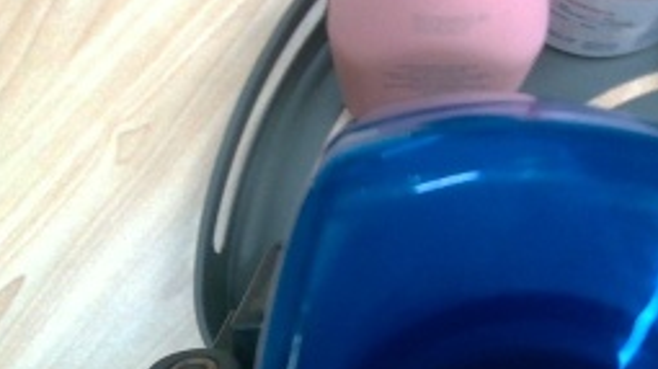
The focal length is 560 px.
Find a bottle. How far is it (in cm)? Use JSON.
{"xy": [434, 11], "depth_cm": 15.3}
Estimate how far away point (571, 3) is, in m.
0.210
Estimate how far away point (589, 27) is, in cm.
22.0
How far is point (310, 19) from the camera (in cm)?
23.6
